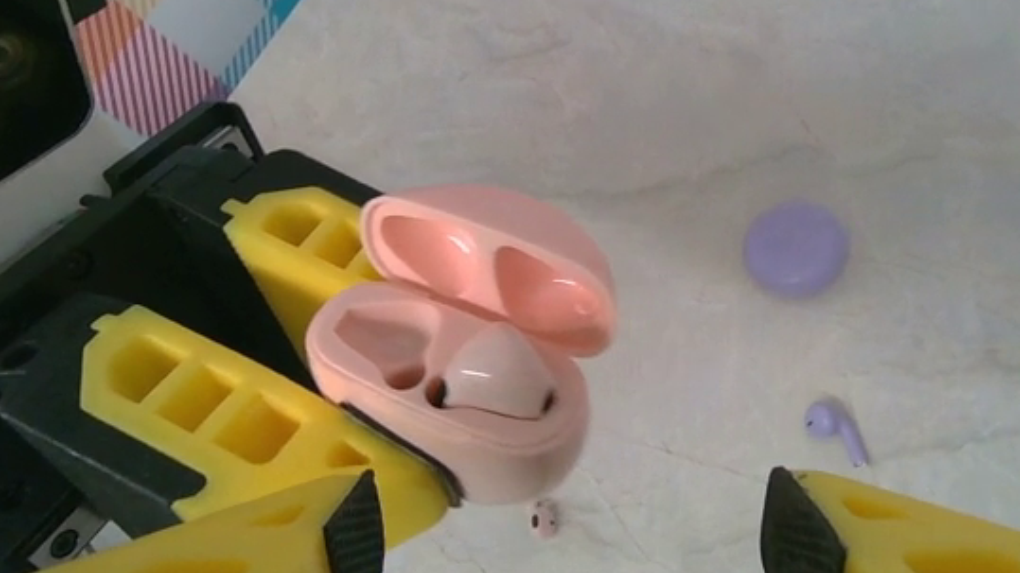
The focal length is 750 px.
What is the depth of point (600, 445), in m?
0.38
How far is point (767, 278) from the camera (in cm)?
36.8
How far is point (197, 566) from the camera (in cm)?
6.9
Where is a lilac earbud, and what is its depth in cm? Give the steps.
Position in the image: (826, 418)
Opposite edges: (809, 407), (863, 444)
Apparent size = √((863 − 809)² + (444 − 407)²) = 65 px
True size ≈ 2.8 cm
Distance = focal length × true size / apparent size = 750 × 2.8 / 65 = 32.3 cm
